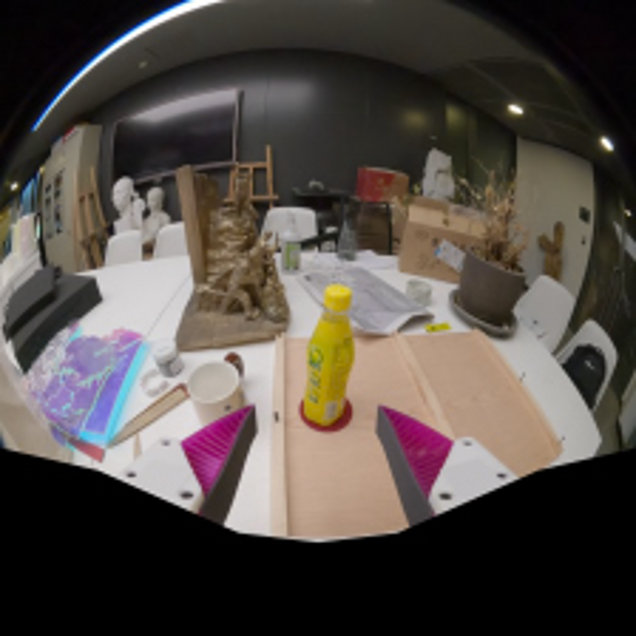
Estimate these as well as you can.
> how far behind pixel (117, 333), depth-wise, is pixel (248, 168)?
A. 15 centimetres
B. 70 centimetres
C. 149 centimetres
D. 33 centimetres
C
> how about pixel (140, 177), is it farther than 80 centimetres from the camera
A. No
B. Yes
B
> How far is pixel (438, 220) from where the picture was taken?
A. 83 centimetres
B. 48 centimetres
A
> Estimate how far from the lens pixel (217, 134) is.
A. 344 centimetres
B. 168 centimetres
B
